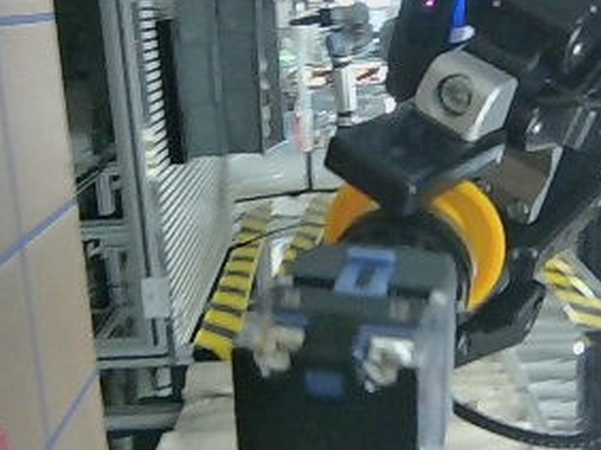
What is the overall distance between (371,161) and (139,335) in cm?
177.6

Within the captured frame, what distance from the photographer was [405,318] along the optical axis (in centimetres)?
23.8

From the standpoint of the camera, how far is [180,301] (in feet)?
6.703

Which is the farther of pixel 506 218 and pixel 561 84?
pixel 506 218

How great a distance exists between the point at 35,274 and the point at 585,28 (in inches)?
37.75

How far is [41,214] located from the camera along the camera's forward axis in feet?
3.824

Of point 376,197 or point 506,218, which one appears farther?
point 506,218

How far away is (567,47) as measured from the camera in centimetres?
24.7

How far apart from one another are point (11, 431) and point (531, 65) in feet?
2.931

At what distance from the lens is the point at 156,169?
1931 mm

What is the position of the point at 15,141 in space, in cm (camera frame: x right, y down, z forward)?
(-31.0, -9.1, 108.8)

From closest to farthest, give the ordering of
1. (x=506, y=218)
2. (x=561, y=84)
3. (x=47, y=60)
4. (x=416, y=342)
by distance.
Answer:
(x=416, y=342), (x=561, y=84), (x=506, y=218), (x=47, y=60)

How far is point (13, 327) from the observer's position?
1.056 meters

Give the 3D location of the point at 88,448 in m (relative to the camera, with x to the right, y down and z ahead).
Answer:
(-0.275, 0.290, 1.313)

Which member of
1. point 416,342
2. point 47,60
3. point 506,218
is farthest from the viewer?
point 47,60

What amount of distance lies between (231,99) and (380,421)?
1.794 metres

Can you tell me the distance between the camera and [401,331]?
23.4cm

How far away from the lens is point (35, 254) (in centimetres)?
113.0

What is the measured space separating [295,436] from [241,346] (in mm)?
27

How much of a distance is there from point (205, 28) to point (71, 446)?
0.994m

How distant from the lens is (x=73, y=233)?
4.250ft

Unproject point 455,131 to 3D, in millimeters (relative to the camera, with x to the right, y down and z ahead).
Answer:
(40, -24, 252)

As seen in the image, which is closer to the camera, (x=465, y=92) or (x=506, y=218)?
(x=465, y=92)
